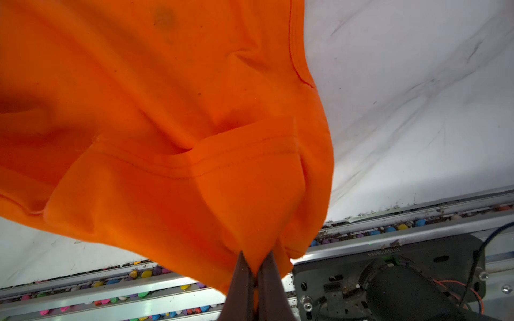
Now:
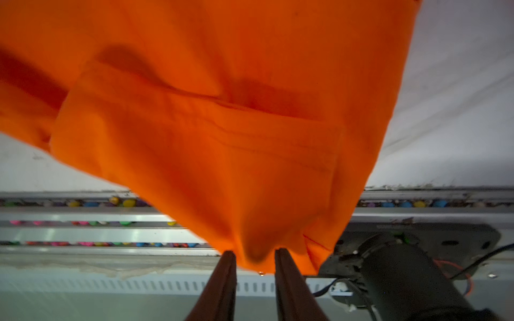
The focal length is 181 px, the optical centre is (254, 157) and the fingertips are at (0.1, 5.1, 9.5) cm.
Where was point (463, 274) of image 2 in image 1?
[470, 292]
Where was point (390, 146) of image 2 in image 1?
[349, 181]
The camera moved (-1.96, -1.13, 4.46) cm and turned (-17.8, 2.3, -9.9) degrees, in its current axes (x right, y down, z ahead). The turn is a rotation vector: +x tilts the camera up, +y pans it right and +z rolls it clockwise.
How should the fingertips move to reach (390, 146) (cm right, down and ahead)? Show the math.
Match in image 1: (349, 181)
Lens distortion: small
Corrected for the turn = (349, 181) rotated by (17.8, -2.3, 9.9) degrees = (339, 140)
Shift in x = 339 − 390 = -51 px
Pixels from centre = 339 − 254 = 85 px
Depth = (focal length × move right − pixels from centre × move ahead) ÷ shift = (181 × (-1.96) − 85 × 4.46) ÷ (-51) = (-354.76 − 379.1) ÷ (-51) = -733.86 ÷ (-51) = 14.4 cm
Right of the camera = (x − centre x) × depth ÷ focal length = (390 − 254) × 14.4 ÷ 181 = 10.8 cm
Down from the camera = (y − centre y) × depth ÷ focal length = (146 − 157) × 14.4 ÷ 181 = -0.9 cm
Offset = (right, down, depth) − fingertips = (10.8, -0.9, 14.4) − (0.1, 5.1, 9.5) = (10.7, -6.0, 4.9) cm
If I closed now, would that point be between the fingertips? no
